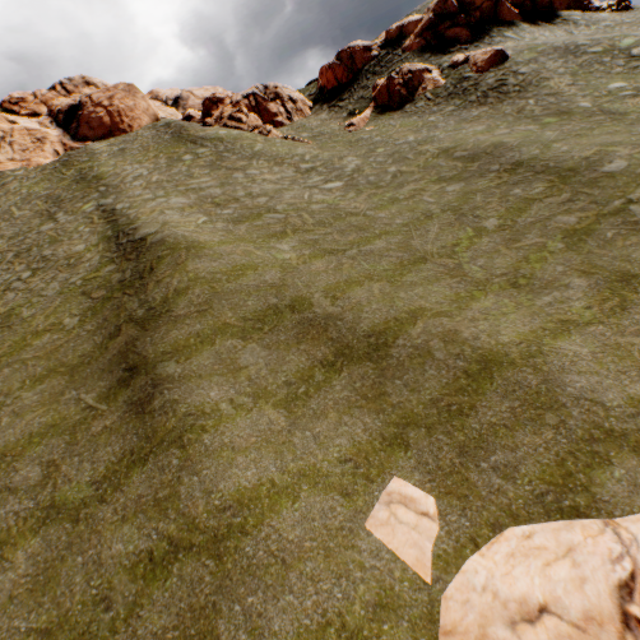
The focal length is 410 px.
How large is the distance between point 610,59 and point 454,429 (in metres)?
35.5

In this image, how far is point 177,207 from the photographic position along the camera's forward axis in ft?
80.7

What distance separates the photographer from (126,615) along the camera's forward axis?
27.4ft

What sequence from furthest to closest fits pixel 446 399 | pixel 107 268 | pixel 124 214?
pixel 124 214 > pixel 107 268 > pixel 446 399

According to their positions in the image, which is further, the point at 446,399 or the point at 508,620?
the point at 446,399

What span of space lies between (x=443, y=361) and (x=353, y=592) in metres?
6.52

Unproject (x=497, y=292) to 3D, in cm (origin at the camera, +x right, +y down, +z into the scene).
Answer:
(628, -98, 1443)

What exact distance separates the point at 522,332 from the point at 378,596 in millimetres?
8287

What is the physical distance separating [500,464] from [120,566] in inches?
349

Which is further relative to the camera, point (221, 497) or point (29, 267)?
point (29, 267)

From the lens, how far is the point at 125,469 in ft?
36.5

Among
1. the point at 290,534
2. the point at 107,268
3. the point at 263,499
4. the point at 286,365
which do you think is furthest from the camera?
the point at 107,268

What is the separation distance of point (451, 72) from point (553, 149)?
20239 millimetres

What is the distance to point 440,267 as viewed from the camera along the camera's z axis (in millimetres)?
16431

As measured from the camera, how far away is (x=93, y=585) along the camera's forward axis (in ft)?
29.5

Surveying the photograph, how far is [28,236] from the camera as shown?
1018 inches

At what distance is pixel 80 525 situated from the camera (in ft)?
33.4

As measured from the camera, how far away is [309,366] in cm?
1317

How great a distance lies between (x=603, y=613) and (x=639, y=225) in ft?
45.4

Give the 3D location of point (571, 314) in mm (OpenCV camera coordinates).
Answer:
(7807, -187, 12682)

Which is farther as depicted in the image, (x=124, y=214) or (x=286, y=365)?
(x=124, y=214)

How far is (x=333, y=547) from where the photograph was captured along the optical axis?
8579 millimetres

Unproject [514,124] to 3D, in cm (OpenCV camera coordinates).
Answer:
(1308, -1319, 2726)
